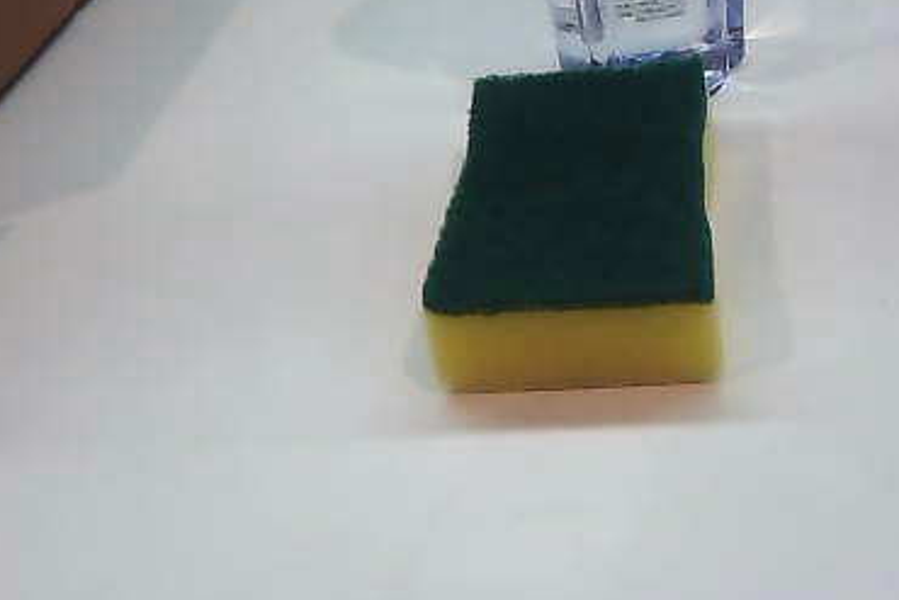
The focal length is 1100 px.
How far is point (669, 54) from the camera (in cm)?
34.8
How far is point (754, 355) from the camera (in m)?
0.27
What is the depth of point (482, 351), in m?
0.27
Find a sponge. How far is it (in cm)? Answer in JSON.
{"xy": [569, 278], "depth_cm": 26.0}
